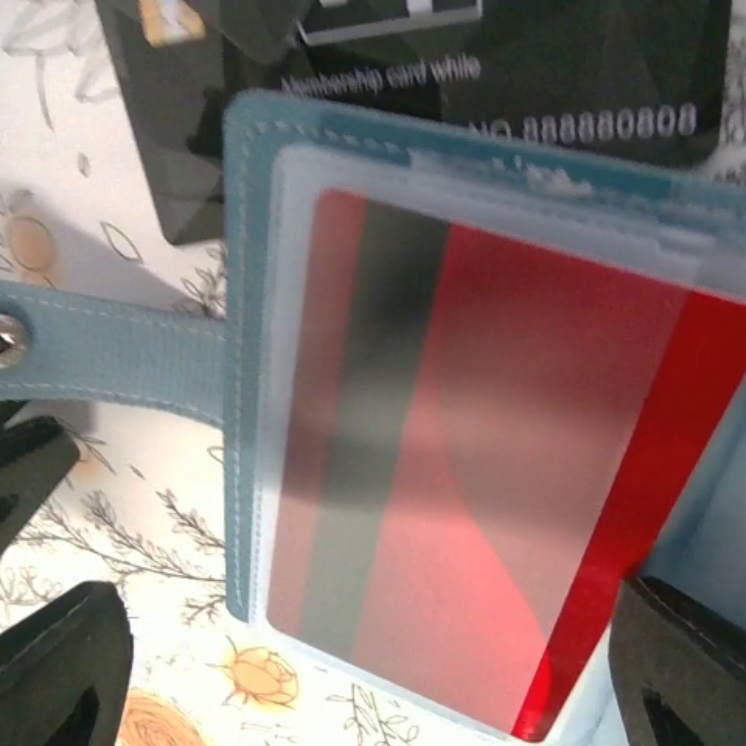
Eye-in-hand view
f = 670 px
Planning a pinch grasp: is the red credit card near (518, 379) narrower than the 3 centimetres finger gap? no
